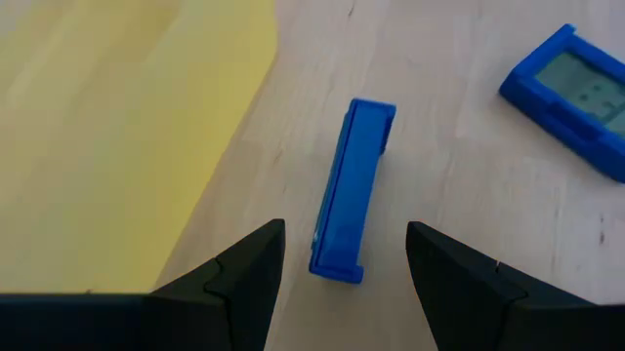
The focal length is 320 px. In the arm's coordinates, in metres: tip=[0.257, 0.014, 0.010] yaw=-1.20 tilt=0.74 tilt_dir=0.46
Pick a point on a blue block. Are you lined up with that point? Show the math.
Blue block: pixel (367, 121)
Spot straight below the gripper: (344, 245)
Gap right in the picture: about 0.010 m
Gap up in the picture: about 0.041 m
Picture right, in the arm's axes = (cos(yaw), sin(yaw)) = (cos(-1.20), sin(-1.20)) = (0.362, -0.932)
Picture up, in the arm's axes = (-sin(yaw), cos(yaw)) = (0.932, 0.362)
Move = gap right * picture right + gap up * picture up = 0.010 * (0.362, -0.932) + 0.041 * (0.932, 0.362) = (0.042, 0.006) m
Goal = tip + move = (0.257, 0.014) + (0.042, 0.006) = (0.299, 0.020) m
Distance to move = sqrt(0.042^2 + 0.006^2) = 0.042 m
Lined up (within 0.02 m)? 0.042 >= 0.02, so no
